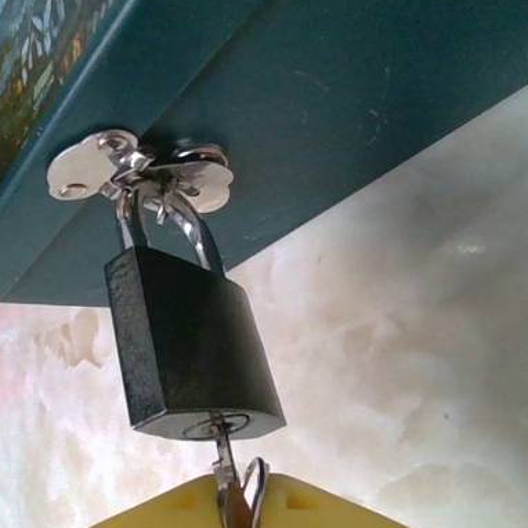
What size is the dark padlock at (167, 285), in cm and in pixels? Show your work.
Physical size ≈ 4.5 cm
Edge pixels: (139, 186), (212, 438)
Apparent size = sqrt((212 - 139)^2 + (438 - 186)^2) = 262 px
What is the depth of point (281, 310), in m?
0.15
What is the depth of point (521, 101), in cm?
10.2
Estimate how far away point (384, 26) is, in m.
0.08
